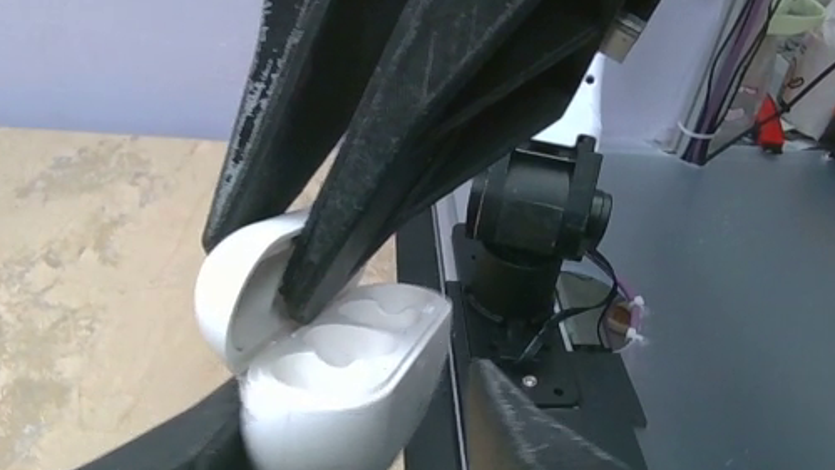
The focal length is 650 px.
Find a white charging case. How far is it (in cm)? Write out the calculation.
Location: (338, 387)
Endpoints: (194, 298), (414, 429)
Size in pixels = sqrt((414 - 194)^2 + (429 - 298)^2) = 256 px
Physical size: about 4.3 cm
Depth = focal length * physical size / size in pixels = 650 * 4.3 / 256 = 10.9 cm
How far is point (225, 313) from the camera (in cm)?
10.0
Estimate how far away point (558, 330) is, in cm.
48.9
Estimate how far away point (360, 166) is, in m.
0.103
